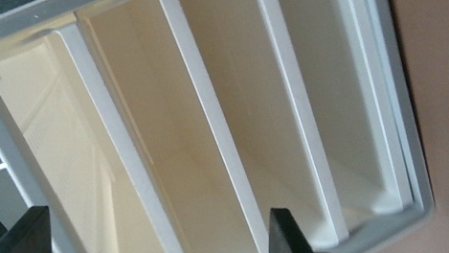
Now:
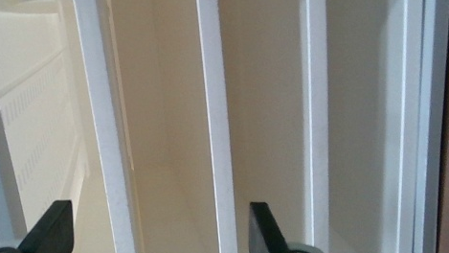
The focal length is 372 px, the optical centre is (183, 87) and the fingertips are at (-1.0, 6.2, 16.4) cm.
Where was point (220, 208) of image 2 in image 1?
[232, 172]
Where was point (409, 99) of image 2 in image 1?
[364, 34]
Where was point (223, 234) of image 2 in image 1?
[240, 191]
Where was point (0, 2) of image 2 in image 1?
[0, 53]
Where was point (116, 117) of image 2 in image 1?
[123, 121]
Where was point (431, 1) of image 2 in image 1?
out of view
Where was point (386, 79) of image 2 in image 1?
[342, 22]
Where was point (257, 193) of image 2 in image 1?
[261, 147]
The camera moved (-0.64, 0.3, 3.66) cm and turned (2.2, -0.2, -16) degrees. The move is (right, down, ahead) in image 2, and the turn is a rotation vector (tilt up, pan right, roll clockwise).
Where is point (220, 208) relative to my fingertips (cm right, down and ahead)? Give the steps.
Match in image 1: (232, 172)
Lens distortion: small
Corrected for the turn = (232, 172) rotated by (-2.2, 0.2, 16) degrees = (206, 198)
Parallax in x = 206 - 220 = -14 px
Pixels from centre = 206 - 183 = 23 px
Depth = (focal length * move right - pixels from centre * move ahead) / parallax = (372 * (-0.64) - 23 * 3.66) / (-14) = (-238.08 - 84.18) / (-14) = -322.26 / (-14) = 23.0 cm
Right of the camera = (x - centre x) * depth / focal length = (220 - 183) * 23.0 / 372 = 2.3 cm
Down from the camera = (y - centre y) * depth / focal length = (208 - 87) * 23.0 / 372 = 7.5 cm
From the fingertips = (right, down, depth) - fingertips = (2.3, 7.5, 23.0) - (-1.0, 6.2, 16.4) = (3.3, 1.3, 6.6) cm
Between the fingers? no
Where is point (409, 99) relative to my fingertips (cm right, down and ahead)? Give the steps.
Match in image 1: (364, 34)
Lens distortion: small
Corrected for the turn = (364, 34) rotated by (-2.2, 0.2, 16) degrees = (371, 100)
Parallax in x = 371 - 409 = -38 px
Pixels from centre = 371 - 183 = 188 px
Depth = (focal length * move right - pixels from centre * move ahead) / parallax = (372 * (-0.64) - 188 * 3.66) / (-38) = (-238.08 - 688.08) / (-38) = -926.16 / (-38) = 24.4 cm
Right of the camera ~ 15.0 cm
Down from the camera ~ 0.8 cm
From the fingertips = (right, down, depth) - fingertips = (15.0, 0.8, 24.4) - (-1.0, 6.2, 16.4) = (16.0, -5.4, 8.0) cm
Between the fingers? no
